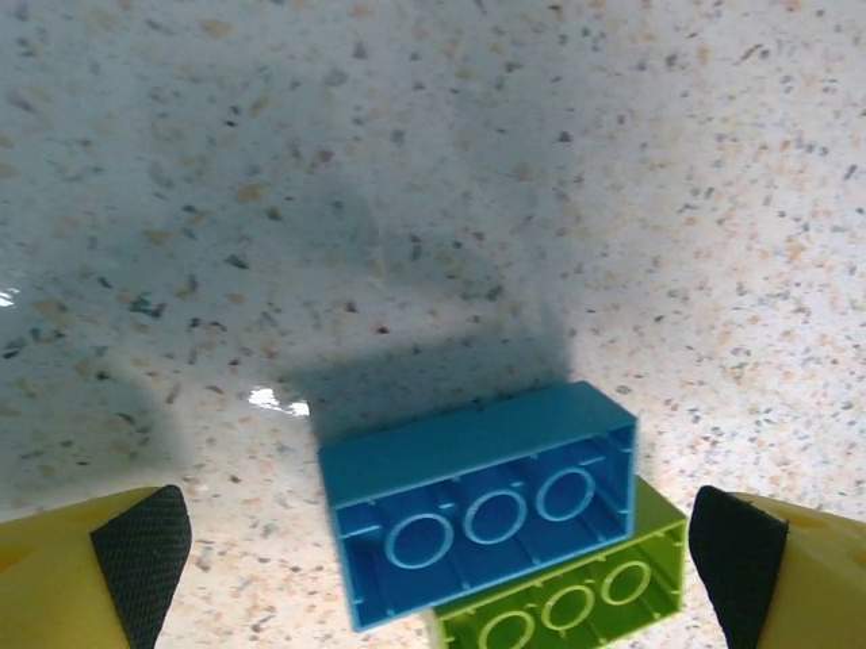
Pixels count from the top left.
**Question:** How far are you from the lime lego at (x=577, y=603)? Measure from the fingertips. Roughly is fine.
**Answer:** 6 cm

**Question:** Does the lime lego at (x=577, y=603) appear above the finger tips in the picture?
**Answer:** no

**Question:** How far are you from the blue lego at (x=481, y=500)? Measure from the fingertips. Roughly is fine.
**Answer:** 1 cm

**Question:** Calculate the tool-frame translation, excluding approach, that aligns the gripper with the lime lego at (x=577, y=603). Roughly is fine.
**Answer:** right by 3 cm, down by 4 cm

